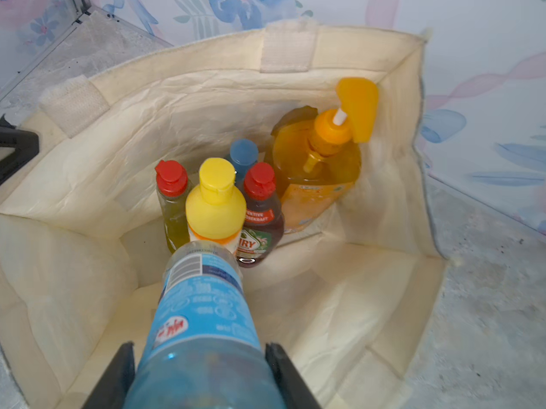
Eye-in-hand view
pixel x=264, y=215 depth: 30 cm.
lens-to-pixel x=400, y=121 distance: 24 cm.
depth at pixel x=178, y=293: 11 cm.
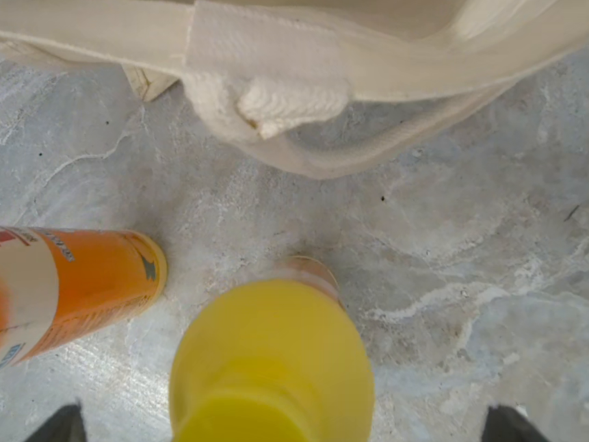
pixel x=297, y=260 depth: 31 cm.
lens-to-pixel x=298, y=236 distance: 32 cm.
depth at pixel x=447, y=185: 32 cm.
